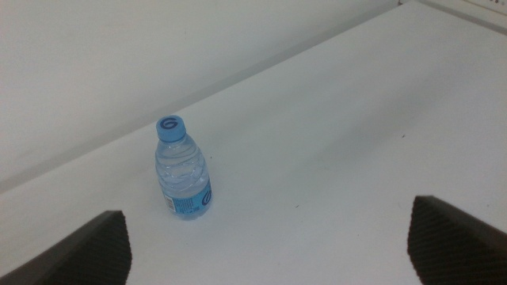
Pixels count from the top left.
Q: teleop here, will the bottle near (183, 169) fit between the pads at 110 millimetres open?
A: yep
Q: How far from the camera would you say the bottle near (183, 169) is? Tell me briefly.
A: 428 millimetres from the camera.
